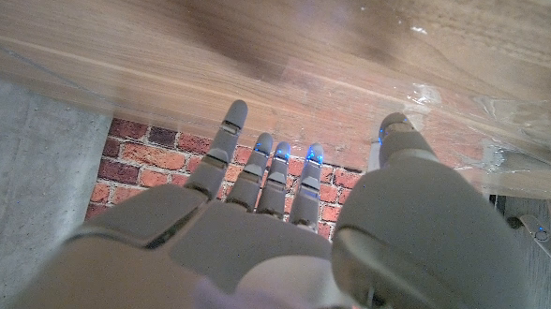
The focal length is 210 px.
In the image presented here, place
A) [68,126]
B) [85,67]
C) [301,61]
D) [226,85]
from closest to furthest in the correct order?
[301,61] < [226,85] < [85,67] < [68,126]

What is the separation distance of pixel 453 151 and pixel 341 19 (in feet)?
1.006

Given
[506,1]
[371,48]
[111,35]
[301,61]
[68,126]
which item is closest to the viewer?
[506,1]

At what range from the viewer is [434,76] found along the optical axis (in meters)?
0.143

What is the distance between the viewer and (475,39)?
0.105 m

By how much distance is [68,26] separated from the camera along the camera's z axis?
0.657 ft

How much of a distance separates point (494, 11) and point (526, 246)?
228.8 centimetres

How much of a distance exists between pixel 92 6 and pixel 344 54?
18.0 centimetres

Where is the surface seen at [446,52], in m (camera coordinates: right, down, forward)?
(0.100, -0.055, 0.119)

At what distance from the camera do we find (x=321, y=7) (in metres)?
0.111

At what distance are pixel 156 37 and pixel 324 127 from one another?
0.238 m

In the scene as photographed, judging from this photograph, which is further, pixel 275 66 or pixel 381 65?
pixel 275 66

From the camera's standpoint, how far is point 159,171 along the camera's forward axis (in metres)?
0.747

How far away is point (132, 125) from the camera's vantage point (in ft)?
2.438

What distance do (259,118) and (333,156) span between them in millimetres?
341

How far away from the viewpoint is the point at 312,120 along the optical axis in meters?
0.307

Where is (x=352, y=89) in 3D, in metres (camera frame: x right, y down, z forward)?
(0.071, -0.055, 0.189)

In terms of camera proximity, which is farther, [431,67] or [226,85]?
[226,85]

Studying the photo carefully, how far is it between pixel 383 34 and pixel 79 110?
34.79 inches

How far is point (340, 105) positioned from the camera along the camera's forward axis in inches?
9.14

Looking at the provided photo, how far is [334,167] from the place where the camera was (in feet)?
2.701

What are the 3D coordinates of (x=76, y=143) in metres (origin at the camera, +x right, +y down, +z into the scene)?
(-0.625, -0.029, 0.702)
